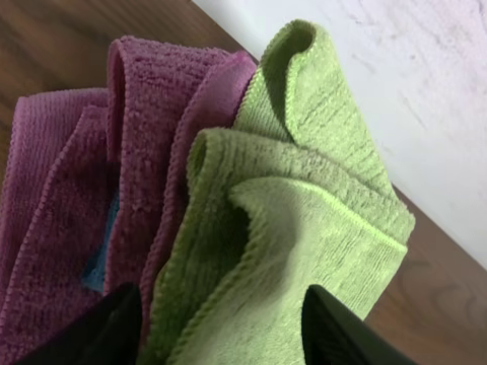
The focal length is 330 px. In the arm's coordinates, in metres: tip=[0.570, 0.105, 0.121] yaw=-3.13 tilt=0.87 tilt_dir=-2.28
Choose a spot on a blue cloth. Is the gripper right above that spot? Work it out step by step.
Blue cloth: at (93, 270)
Going straight down, the gripper lands at: (205, 296)
Error right in the image ≈ -0.012 m
Error up in the image ≈ 0.002 m
Image right, in the arm's axes = (cos(yaw), sin(yaw)) = (cos(-3.13), sin(-3.13)) = (-1.000, -0.012)
Image up, in the arm's axes = (-sin(yaw), cos(yaw)) = (0.012, -1.000)
Move = error right * image right + error up * image up = -0.012 * (-1.000, -0.012) + 0.002 * (0.012, -1.000) = (0.012, -0.002) m
Target = tip + move = (0.570, 0.105) + (0.012, -0.002) = (0.582, 0.103) m
Distance to move = sqrt(0.012^2 + (-0.002)^2) = 0.012 m
Lined up (within 0.02 m)? 0.012 < 0.02, so yes
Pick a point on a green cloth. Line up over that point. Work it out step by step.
Green cloth: at (299, 219)
Going straight down, the gripper lands at: (205, 296)
Error right in the image ≈ 0.036 m
Error up in the image ≈ 0.024 m
Image right, in the arm's axes = (cos(yaw), sin(yaw)) = (cos(-3.13), sin(-3.13)) = (-1.000, -0.012)
Image up, in the arm's axes = (-sin(yaw), cos(yaw)) = (0.012, -1.000)
Move = error right * image right + error up * image up = 0.036 * (-1.000, -0.012) + 0.024 * (0.012, -1.000) = (-0.036, -0.024) m
Target = tip + move = (0.570, 0.105) + (-0.036, -0.024) = (0.534, 0.081) m
Distance to move = sqrt((-0.036)^2 + (-0.024)^2) = 0.043 m
Lined up already (within 0.02 m)? 0.043 >= 0.02, so no
